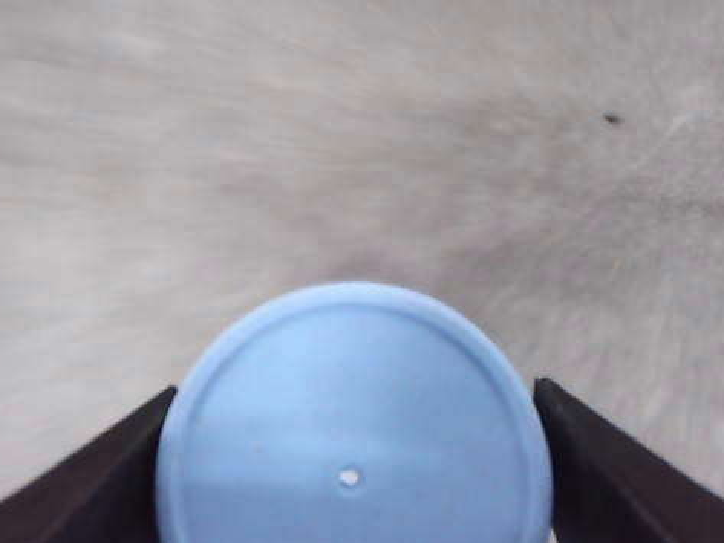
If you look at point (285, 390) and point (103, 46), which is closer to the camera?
point (285, 390)

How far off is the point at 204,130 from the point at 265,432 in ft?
0.644

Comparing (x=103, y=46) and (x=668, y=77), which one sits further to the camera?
(x=103, y=46)

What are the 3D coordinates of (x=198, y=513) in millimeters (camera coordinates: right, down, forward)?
(-22, 33, 96)

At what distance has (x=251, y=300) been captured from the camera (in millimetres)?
261

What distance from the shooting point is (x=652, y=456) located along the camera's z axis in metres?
0.100

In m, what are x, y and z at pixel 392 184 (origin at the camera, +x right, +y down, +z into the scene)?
(0.011, -0.033, 0.257)

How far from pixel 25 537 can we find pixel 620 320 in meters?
0.205

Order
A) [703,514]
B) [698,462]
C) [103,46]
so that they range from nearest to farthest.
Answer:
[703,514]
[698,462]
[103,46]

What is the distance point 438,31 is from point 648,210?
0.101m

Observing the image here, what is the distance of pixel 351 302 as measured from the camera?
0.101 m

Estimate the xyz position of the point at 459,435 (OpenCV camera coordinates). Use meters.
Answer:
(0.013, 0.022, 0.095)

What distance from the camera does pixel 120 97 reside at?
27.8 centimetres

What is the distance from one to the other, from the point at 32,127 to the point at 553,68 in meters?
0.208

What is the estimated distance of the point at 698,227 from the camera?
9.39 inches

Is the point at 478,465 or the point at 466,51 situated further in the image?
the point at 466,51

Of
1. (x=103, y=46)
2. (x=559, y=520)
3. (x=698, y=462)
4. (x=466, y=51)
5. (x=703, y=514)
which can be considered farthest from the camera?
(x=103, y=46)

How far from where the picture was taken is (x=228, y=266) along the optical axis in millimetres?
264

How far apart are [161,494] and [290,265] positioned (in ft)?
0.542

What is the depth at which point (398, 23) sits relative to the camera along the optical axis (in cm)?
26.3

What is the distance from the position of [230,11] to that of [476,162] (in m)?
0.117

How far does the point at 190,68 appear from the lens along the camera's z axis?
0.900ft

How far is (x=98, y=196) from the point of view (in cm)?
27.5
